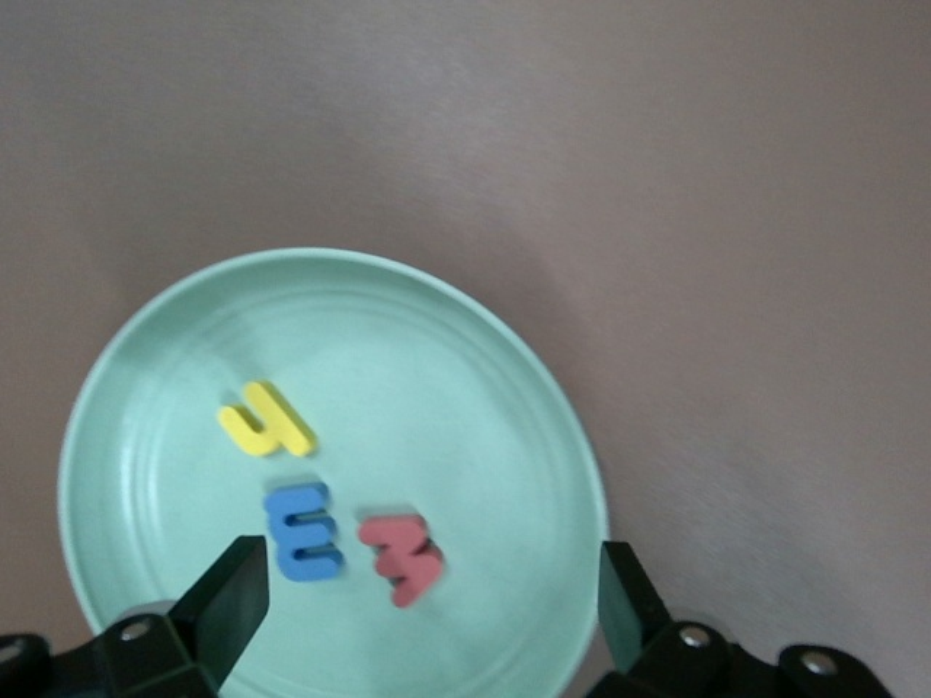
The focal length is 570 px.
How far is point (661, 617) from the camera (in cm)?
11.4
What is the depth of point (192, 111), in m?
0.214
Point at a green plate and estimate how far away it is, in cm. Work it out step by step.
Pixel: (437, 365)
Opposite edges: (58, 473), (598, 473)
Size in pixels = 598 − 58 = 540 px
Real size ≈ 19.4 cm
Distance = focal length × real size ÷ size in pixels = 570 × 19.4 ÷ 540 = 20.5 cm
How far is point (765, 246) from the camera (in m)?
0.194
